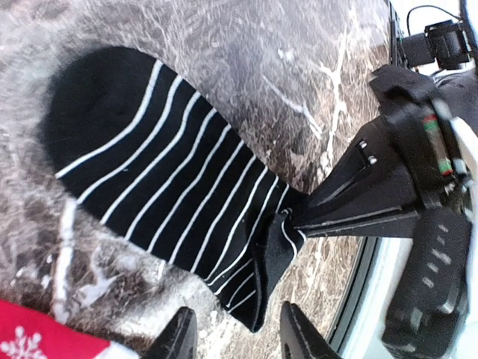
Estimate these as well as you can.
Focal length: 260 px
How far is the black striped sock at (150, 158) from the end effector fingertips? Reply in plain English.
The black striped sock at (150, 158) is 0.075 m away.
